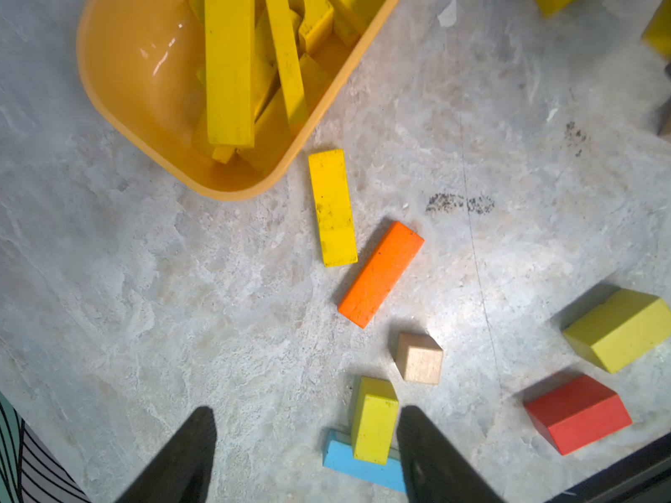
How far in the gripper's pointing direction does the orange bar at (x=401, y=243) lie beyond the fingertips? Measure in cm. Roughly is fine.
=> 15 cm
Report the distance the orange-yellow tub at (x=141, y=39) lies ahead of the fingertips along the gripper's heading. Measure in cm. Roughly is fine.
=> 20 cm
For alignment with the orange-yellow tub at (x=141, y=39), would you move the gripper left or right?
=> Left
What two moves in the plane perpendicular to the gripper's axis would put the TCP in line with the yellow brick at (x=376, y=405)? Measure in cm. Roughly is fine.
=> Right: 6 cm, down: 13 cm
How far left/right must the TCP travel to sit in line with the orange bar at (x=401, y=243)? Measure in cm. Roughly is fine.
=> Right: 8 cm
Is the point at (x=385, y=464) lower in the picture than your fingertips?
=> Yes
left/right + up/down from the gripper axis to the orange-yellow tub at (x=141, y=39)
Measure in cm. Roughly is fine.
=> Left: 13 cm, up: 13 cm
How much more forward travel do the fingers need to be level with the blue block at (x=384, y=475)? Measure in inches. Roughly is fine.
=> 3 in
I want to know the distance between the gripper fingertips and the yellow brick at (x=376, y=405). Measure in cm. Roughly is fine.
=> 17 cm
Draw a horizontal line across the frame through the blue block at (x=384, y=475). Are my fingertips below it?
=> No
